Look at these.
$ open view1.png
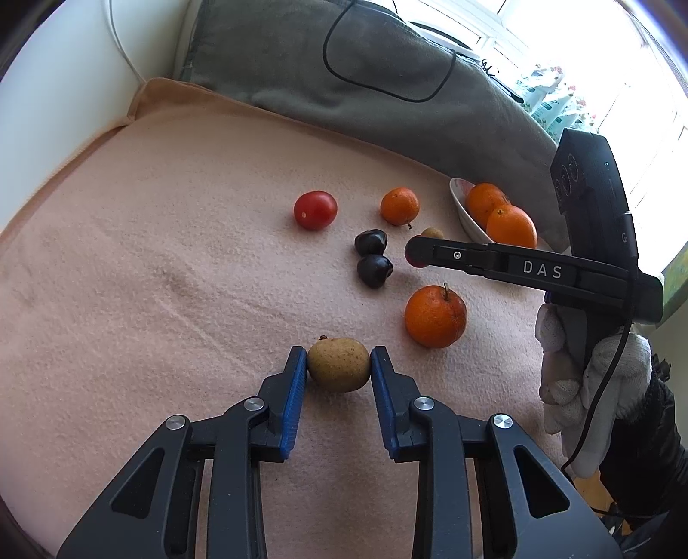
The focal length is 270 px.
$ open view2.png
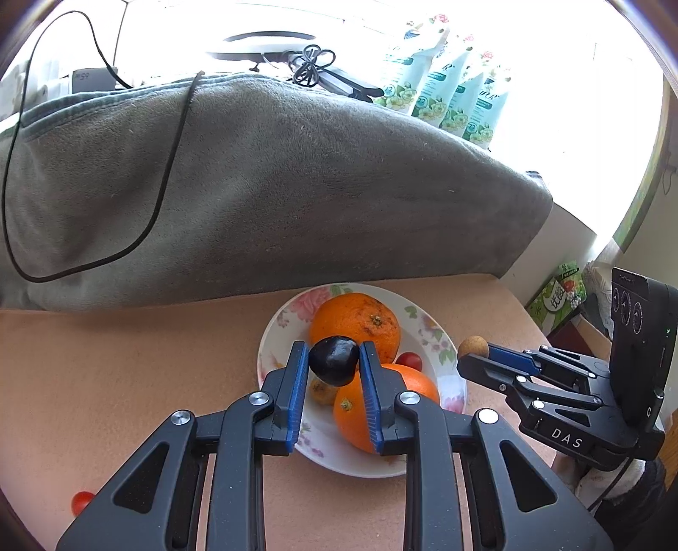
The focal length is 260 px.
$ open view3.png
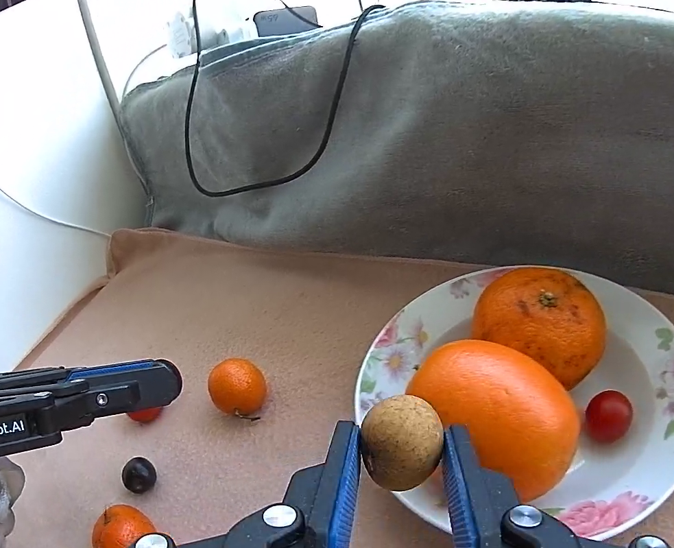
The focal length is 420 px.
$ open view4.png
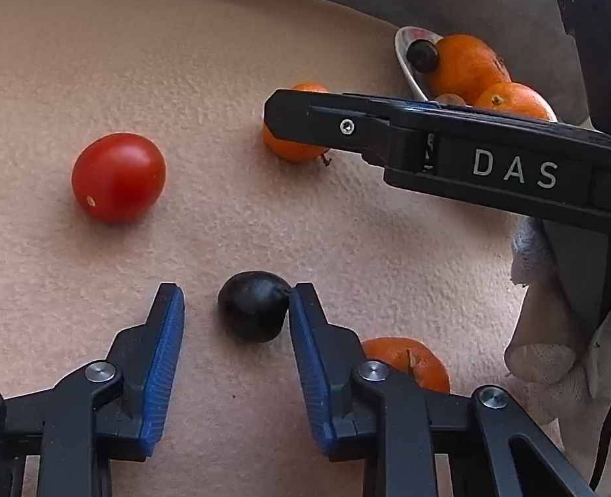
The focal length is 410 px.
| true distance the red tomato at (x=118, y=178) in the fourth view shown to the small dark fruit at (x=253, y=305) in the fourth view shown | 58 mm |
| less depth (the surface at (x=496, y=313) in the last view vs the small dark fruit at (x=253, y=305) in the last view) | The small dark fruit at (x=253, y=305) in the last view |
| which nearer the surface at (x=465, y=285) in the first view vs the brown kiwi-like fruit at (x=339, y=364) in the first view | The brown kiwi-like fruit at (x=339, y=364) in the first view |
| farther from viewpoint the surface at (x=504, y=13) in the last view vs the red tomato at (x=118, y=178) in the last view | The surface at (x=504, y=13) in the last view |
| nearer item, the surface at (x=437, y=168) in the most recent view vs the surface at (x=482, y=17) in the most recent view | The surface at (x=437, y=168) in the most recent view |
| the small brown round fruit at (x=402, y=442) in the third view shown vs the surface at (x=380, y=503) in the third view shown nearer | The small brown round fruit at (x=402, y=442) in the third view shown |
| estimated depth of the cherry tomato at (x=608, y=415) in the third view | 159 mm |
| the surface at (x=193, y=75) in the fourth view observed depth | 180 mm |
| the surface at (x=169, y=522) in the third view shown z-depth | 201 mm |
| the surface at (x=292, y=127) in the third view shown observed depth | 305 mm |
